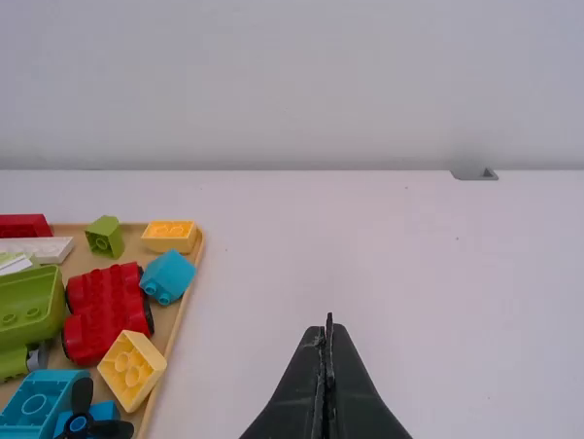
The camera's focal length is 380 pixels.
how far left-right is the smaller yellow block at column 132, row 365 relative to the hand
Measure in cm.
13.0 left
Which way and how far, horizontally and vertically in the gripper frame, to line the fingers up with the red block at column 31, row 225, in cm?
30.2 left; 11.6 down
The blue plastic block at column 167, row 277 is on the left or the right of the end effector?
left
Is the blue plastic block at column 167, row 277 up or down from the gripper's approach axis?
down
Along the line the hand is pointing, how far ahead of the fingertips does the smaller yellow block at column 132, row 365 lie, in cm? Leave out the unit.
11.6
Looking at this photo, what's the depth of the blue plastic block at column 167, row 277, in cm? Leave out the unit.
33.1
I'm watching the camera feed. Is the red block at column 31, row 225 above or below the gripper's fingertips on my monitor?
above
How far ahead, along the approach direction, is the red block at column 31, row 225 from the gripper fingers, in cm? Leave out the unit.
27.6
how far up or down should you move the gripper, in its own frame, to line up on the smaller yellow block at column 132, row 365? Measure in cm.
13.9 down
